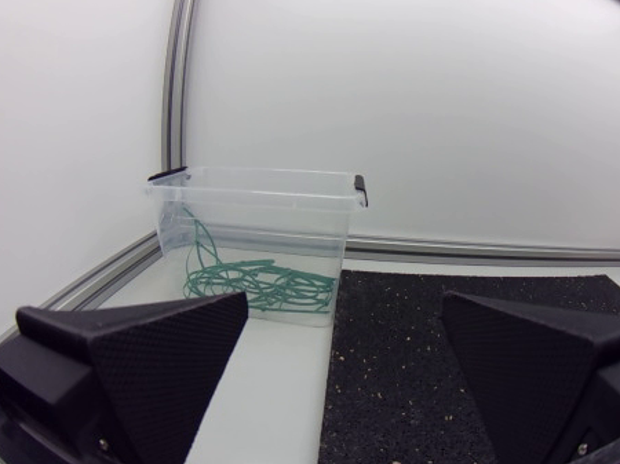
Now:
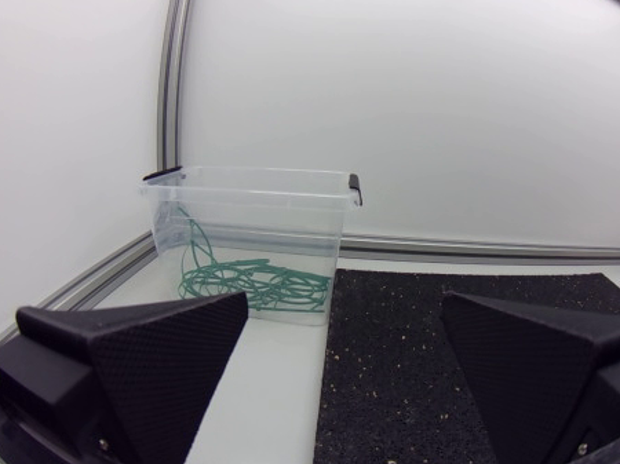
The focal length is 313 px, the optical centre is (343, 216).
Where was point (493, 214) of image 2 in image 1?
[498, 215]
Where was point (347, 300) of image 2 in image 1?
[352, 301]
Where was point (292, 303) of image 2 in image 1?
[297, 304]
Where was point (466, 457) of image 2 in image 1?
[470, 459]
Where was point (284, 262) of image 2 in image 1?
[289, 263]
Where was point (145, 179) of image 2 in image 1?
[150, 180]
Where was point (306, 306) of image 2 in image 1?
[311, 307]
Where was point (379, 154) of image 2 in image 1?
[384, 156]
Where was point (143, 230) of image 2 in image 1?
[148, 230]
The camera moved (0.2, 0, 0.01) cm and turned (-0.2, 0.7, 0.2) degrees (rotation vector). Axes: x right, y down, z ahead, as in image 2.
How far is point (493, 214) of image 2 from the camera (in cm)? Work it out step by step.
Match in image 1: (498, 215)
Lens distortion: too large to triangulate
Depth by eye ≈ 63.3 cm
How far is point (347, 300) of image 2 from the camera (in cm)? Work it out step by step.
Match in image 1: (352, 301)
Lens distortion: small
Corrected for the turn = (352, 301) rotated by (0.2, -0.7, -0.2) degrees = (348, 300)
Shift in x = 348 - 347 = 1 px, too small to triangulate
Depth by eye ≈ 42.8 cm
